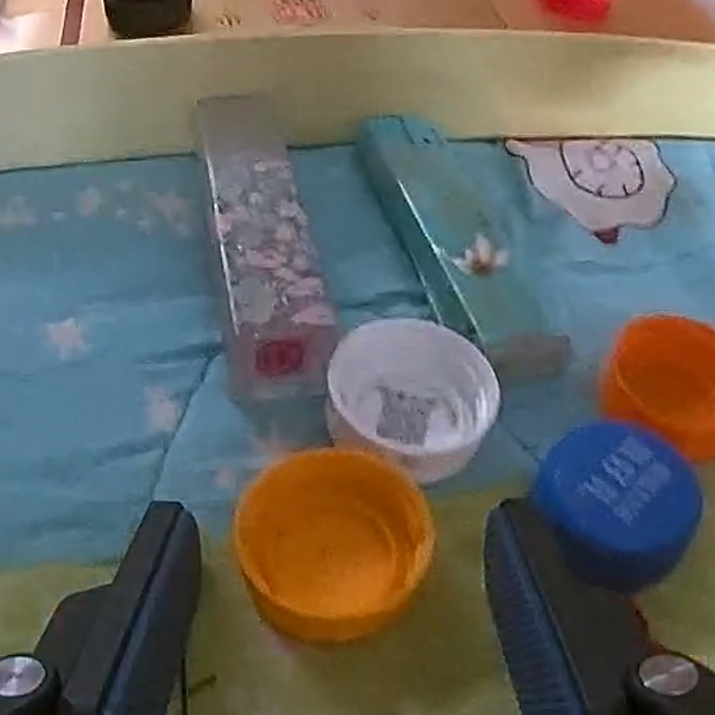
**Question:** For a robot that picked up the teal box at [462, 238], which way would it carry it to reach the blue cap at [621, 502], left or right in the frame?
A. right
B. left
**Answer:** A

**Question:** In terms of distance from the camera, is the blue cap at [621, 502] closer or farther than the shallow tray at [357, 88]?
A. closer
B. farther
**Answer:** A

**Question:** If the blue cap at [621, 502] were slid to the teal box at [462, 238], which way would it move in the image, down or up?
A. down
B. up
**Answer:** B

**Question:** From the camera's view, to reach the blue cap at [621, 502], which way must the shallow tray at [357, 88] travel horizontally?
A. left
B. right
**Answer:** B

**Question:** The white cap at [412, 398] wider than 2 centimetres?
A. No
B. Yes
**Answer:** B

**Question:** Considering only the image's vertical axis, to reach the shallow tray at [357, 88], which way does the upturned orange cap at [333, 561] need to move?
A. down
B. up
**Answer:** B

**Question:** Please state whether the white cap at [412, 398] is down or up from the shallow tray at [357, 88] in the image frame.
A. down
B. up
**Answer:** A

